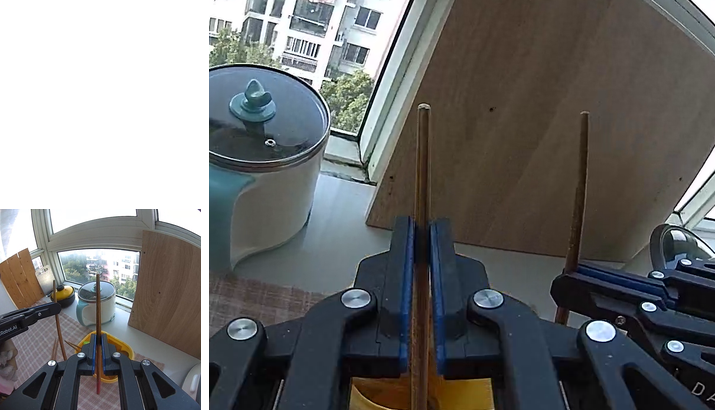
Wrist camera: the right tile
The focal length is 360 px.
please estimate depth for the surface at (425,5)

37.2 cm

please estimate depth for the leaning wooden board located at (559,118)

43.7 cm

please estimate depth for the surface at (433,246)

10.7 cm

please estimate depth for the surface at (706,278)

16.4 cm

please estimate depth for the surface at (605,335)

7.4 cm

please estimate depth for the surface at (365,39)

43.5 cm

